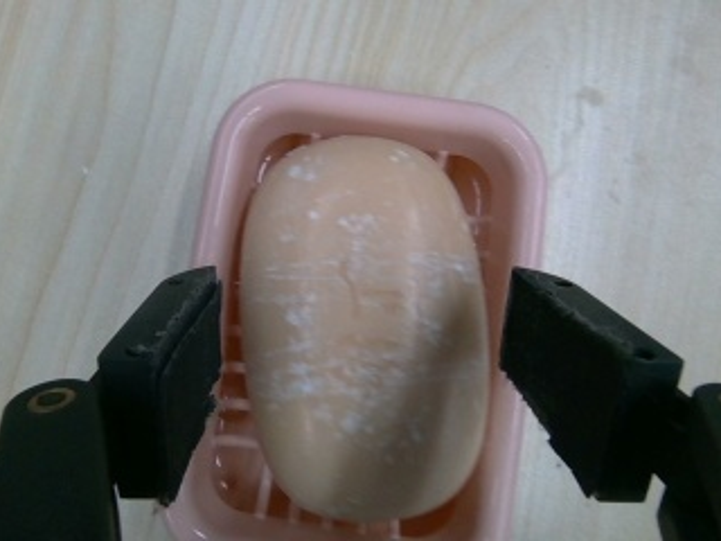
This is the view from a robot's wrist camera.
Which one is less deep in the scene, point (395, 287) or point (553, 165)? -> Point (395, 287) is nearer the lens.
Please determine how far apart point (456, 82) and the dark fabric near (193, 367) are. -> This photo doesn't show any dark fabric.
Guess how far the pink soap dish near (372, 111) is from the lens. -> The pink soap dish near (372, 111) sits about 123 millimetres away.
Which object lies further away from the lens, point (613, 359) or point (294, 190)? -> Point (294, 190), it's more distant.
